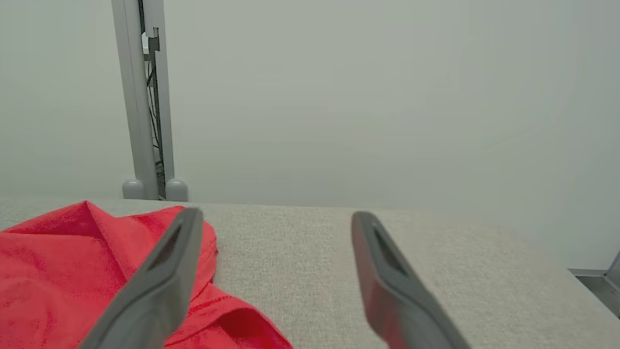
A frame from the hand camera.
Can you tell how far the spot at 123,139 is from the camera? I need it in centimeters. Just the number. 64.7
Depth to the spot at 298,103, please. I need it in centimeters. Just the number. 66.2
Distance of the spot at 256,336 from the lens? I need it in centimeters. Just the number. 21.9
